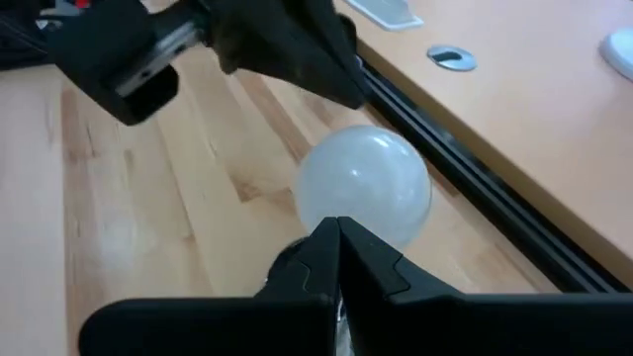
Quick one: depth of the surface at x=595, y=90?

44.4 centimetres

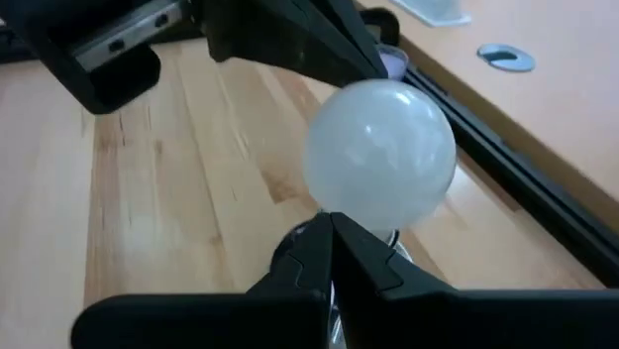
Quick one: depth of the surface at x=541, y=164?

31.1 centimetres

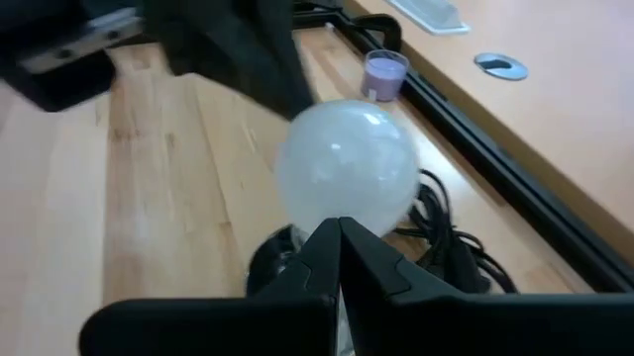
Quick one: depth of the surface at x=28, y=167?

28.4 centimetres

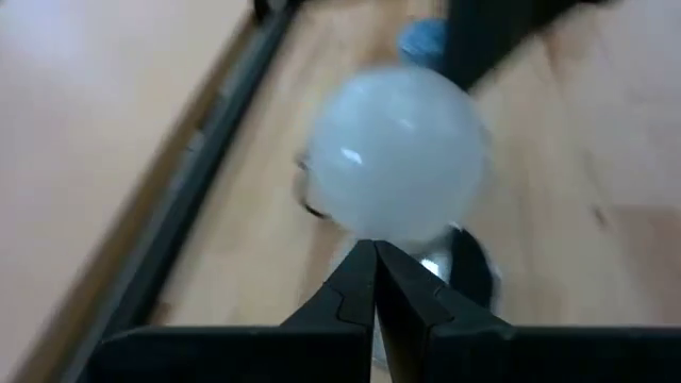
Quick one: depth of the surface at x=325, y=86?

35.6 centimetres

